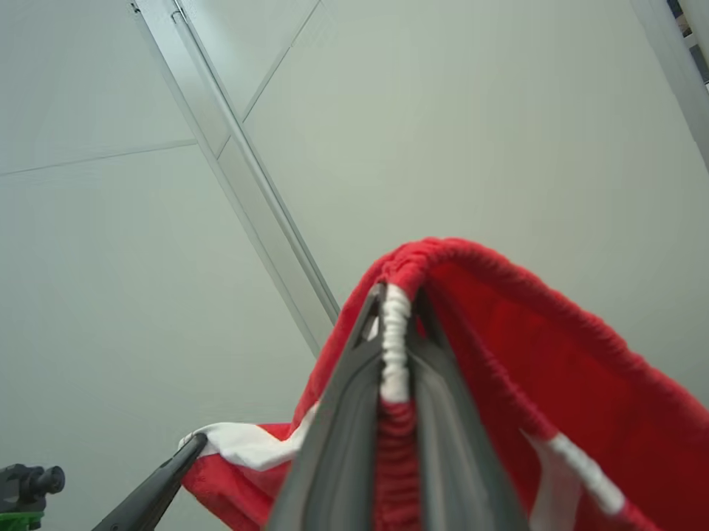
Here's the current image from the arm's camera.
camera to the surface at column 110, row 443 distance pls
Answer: 72.0 centimeters.
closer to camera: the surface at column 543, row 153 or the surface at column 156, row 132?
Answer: The surface at column 543, row 153.
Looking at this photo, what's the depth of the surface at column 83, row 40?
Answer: 90.8 centimeters.
